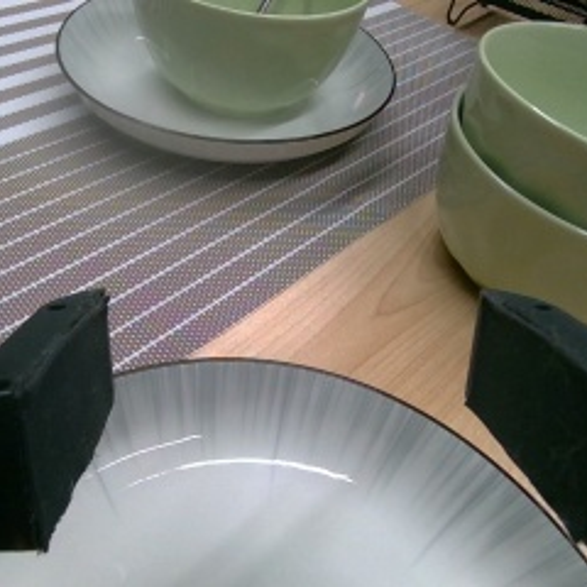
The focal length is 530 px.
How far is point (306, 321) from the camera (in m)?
0.23
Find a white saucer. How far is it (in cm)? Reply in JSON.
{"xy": [125, 91], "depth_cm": 30.9}
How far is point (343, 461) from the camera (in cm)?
17.0
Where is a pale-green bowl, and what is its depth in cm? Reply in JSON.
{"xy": [245, 59], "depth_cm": 26.9}
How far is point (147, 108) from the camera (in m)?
0.31
